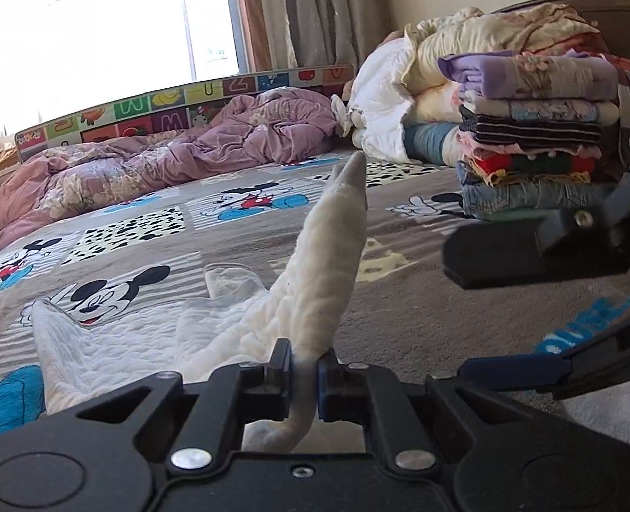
I need the actual distance from the point at (123, 56) to the point at (88, 195), not the on-screen one. (in centimeters) Roughly is fine. Don't use digits.
seventy-four centimetres
Estimate the camera's range to the point at (8, 379). (in centimeters) Roughly is fine. Don't use digits.
twenty-six centimetres
Tell me the distance between the camera and the point at (127, 72). (in centimeters) Roughly is fine. Don't use digits.
one hundred forty-four centimetres
